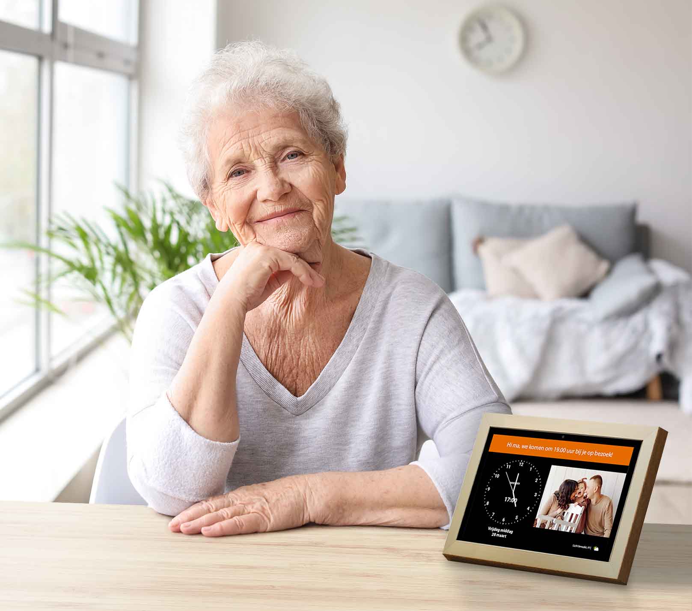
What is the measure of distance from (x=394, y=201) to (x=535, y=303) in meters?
1.13

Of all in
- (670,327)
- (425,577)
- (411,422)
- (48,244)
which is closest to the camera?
(425,577)

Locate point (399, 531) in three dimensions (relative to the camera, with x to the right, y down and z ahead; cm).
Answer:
(7, 28, 100)

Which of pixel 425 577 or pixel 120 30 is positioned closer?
pixel 425 577

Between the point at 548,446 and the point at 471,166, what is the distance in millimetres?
4375

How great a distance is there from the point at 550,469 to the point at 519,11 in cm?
459

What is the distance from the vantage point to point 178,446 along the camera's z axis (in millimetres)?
1067

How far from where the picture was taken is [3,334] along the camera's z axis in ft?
8.55

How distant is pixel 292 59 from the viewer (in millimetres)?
1297

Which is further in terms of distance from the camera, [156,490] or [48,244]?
[48,244]

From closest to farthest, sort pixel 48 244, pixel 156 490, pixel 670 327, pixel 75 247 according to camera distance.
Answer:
pixel 156 490, pixel 75 247, pixel 48 244, pixel 670 327

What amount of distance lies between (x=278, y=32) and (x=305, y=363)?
164 inches

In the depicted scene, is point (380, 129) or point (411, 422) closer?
point (411, 422)

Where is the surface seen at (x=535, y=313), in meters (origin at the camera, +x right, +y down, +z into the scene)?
(0.91, 0.04, 3.90)

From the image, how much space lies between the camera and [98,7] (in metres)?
3.58

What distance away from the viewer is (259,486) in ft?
3.45

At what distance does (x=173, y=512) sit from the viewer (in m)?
1.03

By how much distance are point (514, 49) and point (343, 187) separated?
3.96 meters

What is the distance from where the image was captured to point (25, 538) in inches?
36.8

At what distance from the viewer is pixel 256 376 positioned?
50.4 inches

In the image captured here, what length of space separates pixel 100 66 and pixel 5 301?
4.60ft

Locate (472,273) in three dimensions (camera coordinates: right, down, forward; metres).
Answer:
(0.72, -0.19, 4.67)

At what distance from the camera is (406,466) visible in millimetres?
1127
